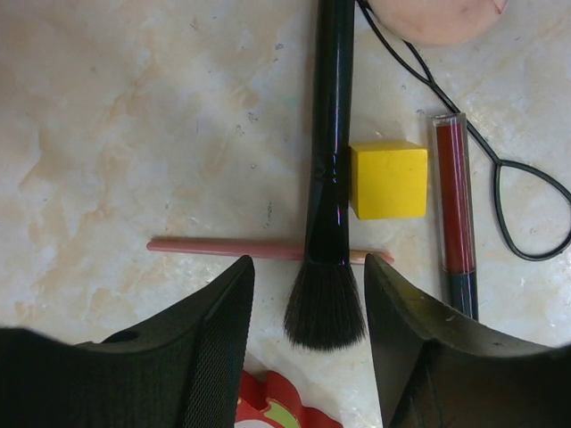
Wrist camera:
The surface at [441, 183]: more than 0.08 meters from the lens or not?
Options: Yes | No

Yes

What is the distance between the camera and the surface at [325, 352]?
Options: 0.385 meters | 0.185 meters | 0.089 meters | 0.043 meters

0.185 meters

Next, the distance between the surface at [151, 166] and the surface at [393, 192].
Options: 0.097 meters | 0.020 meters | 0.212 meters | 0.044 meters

0.097 meters

